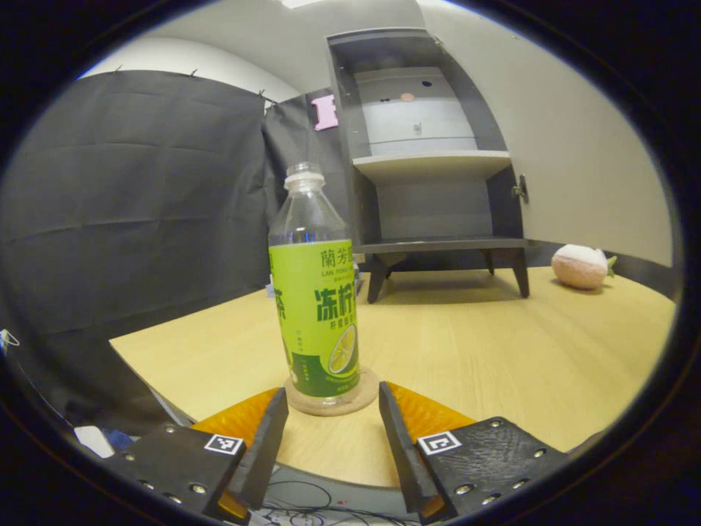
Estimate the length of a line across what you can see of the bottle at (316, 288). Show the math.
Actual size ≈ 5.6 cm
Edges: (273, 293), (354, 284)
Size in pixels = √((354 - 273)² + (293 - 284)²) = 81 px
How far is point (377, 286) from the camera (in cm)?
47.7
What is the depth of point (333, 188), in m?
1.01
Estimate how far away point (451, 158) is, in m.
0.36
